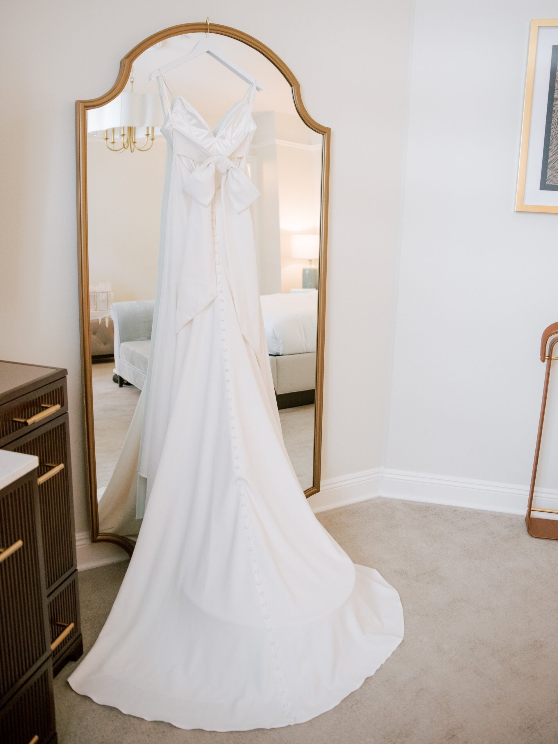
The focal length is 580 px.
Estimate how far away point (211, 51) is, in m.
2.012
